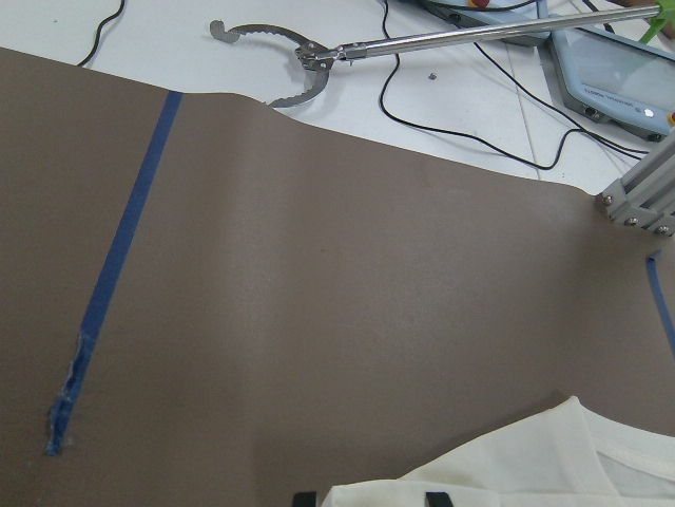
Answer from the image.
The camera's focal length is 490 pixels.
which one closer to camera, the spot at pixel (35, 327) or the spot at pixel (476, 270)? Going with the spot at pixel (35, 327).
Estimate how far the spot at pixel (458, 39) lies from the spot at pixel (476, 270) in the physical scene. Roughly 0.434 meters in a straight line.
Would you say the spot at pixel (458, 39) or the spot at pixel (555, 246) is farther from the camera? Farther: the spot at pixel (458, 39)
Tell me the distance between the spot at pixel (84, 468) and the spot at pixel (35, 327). About 0.076 meters, straight-line.
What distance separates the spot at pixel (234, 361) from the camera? Estimated at 0.269 meters.
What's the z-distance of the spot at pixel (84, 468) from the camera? 0.222 meters or so.
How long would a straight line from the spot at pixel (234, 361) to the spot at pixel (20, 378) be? The distance is about 0.102 meters.
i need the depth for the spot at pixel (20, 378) Somewhere near 0.234 meters.
